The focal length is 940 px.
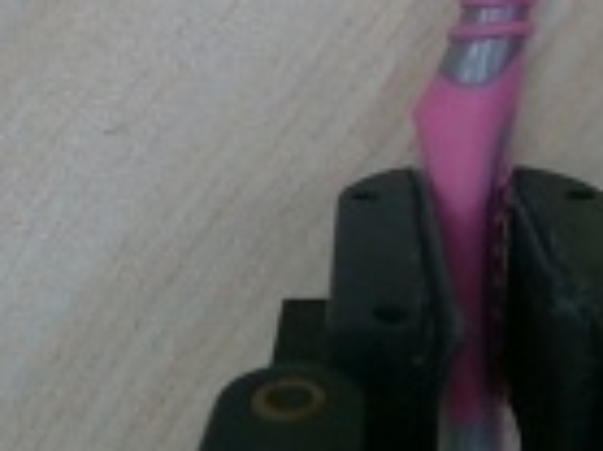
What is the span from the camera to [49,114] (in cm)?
11.3

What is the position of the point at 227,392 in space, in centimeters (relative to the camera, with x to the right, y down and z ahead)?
(-0.5, 1.2, 7.0)

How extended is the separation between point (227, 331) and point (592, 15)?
0.057 meters

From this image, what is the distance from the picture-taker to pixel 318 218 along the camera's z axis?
11.1cm

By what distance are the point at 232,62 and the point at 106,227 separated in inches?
0.96

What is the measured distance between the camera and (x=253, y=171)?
0.111 m

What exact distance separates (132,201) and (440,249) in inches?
1.72

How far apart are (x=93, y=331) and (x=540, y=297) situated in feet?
0.186

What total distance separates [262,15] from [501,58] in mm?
34

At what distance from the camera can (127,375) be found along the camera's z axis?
4.48 inches

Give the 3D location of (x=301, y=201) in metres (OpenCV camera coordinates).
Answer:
(0.000, -0.003, 0.111)

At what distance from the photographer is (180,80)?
111mm

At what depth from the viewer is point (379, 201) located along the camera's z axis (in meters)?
0.088

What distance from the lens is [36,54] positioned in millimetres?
112

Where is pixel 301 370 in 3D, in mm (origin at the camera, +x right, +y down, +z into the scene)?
(0, 11, 72)

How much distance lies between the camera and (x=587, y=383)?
0.231 ft

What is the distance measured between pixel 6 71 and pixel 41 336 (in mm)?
31

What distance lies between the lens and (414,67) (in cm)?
10.8
